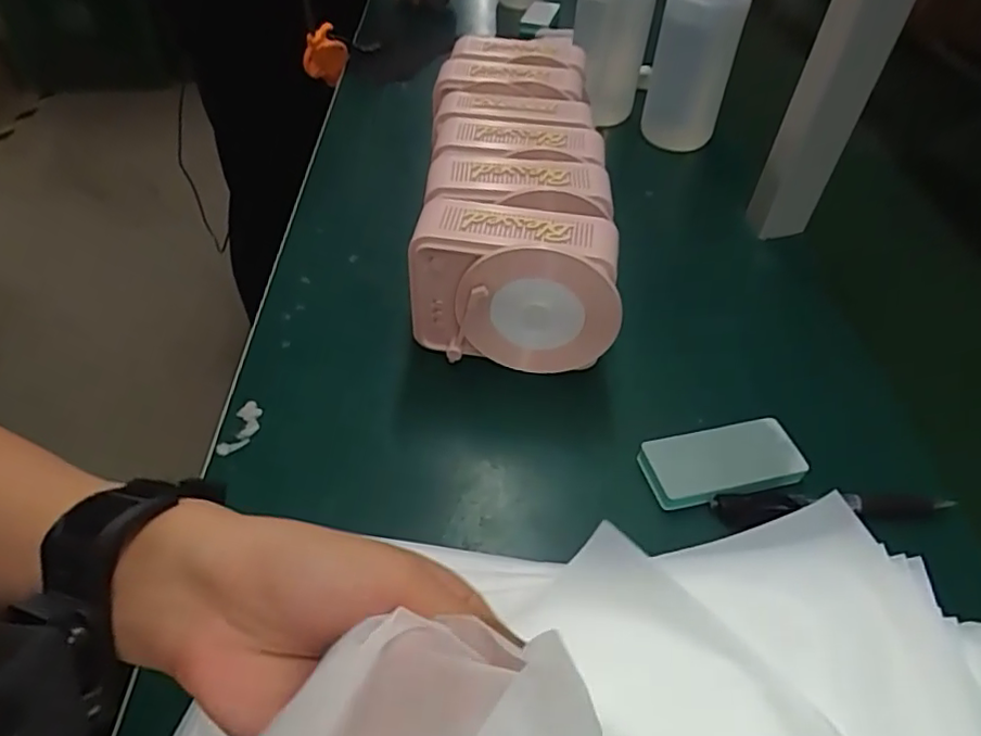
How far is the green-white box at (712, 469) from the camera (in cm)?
38.7
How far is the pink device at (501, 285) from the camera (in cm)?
43.0
